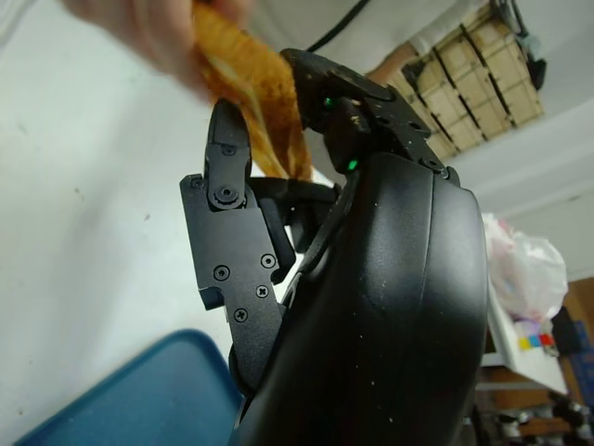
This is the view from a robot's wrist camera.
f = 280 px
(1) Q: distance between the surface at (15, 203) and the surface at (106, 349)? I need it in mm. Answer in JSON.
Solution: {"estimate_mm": 138}
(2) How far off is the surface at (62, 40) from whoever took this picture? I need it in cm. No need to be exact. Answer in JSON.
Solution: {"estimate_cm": 28}
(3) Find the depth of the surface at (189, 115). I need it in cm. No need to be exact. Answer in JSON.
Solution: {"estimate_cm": 37}
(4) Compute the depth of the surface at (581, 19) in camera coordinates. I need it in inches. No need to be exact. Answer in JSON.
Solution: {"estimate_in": 84}
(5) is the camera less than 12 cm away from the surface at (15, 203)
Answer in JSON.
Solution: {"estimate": false}
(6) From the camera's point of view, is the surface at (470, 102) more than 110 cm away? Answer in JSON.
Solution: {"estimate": true}
